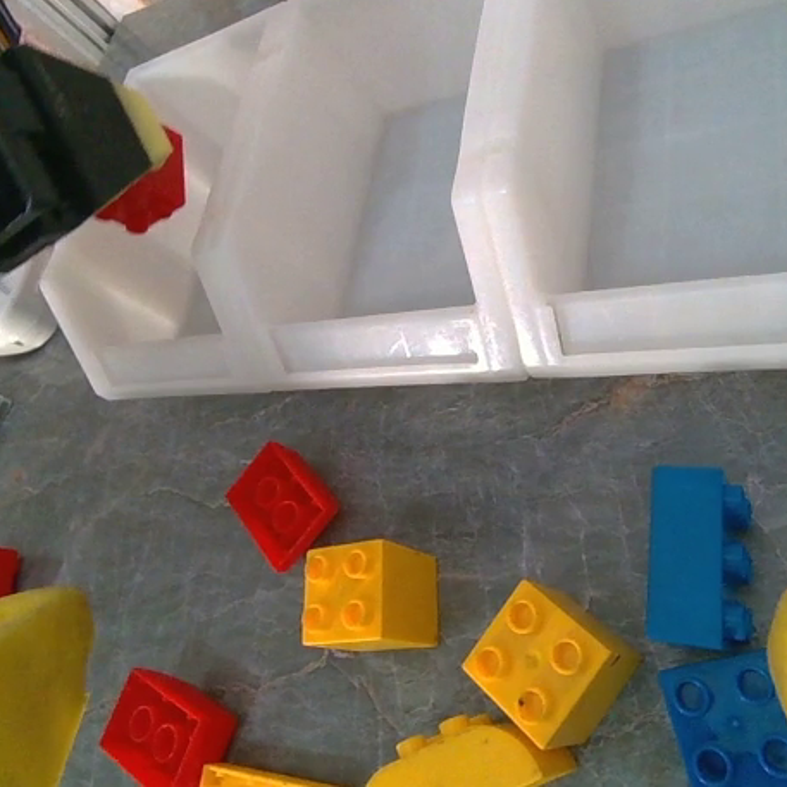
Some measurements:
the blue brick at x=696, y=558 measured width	2.6 cm
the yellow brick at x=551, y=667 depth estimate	18.1 cm
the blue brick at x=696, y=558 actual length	4.7 cm
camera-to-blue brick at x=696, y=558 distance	18.1 cm
